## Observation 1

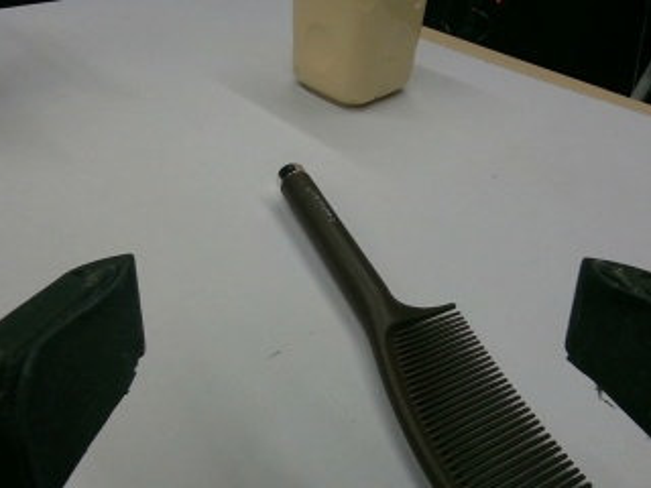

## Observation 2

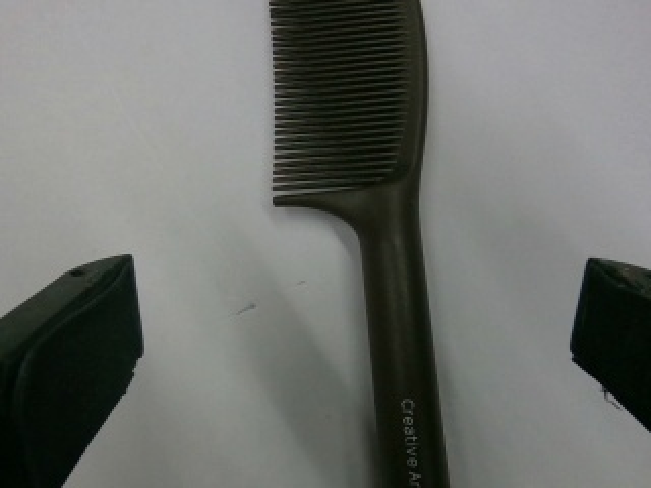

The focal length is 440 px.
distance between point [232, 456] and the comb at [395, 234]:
84 mm.
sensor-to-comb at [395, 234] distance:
130 mm.
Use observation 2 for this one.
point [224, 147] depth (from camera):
146 mm.
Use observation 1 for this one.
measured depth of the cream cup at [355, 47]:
316 mm.
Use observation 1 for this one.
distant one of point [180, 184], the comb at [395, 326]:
Point [180, 184].
